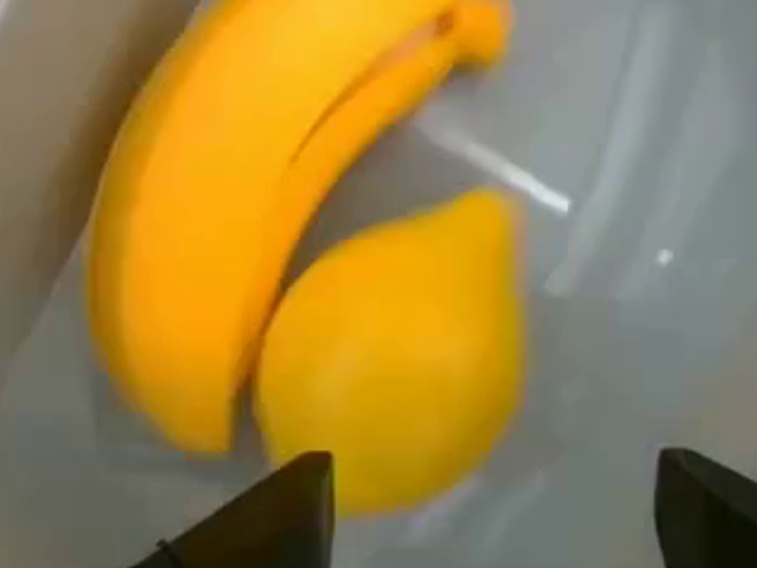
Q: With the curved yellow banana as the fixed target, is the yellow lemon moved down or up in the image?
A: up
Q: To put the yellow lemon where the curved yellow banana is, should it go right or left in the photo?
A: left
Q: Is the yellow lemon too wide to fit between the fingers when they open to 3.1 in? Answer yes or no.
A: No
